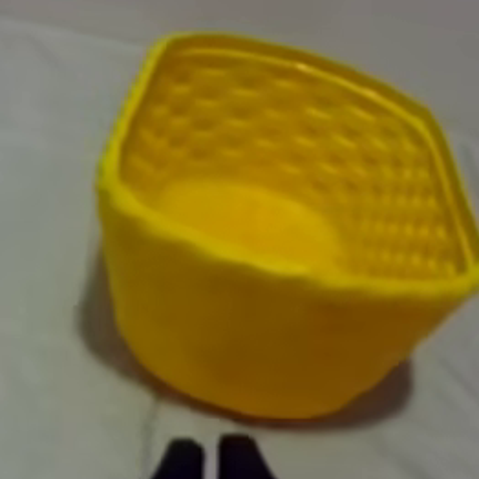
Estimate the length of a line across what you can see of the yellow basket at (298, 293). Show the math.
Physical size ≈ 16.1 cm
Edges: (102, 164), (455, 306)
Apparent size = sqrt((455 - 102)^2 + (306 - 164)^2) = 380 px
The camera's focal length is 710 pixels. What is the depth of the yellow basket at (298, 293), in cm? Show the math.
Distance = focal length * physical size / apparent size = 710 * 16.1 / 380 = 30.1 cm
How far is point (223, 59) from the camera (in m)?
0.425
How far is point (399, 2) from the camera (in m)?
0.595
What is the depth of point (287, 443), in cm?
34.6
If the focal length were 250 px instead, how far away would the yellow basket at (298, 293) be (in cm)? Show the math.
Distance = focal length * physical size / apparent size = 250 * 16.1 / 380 = 10.6 cm
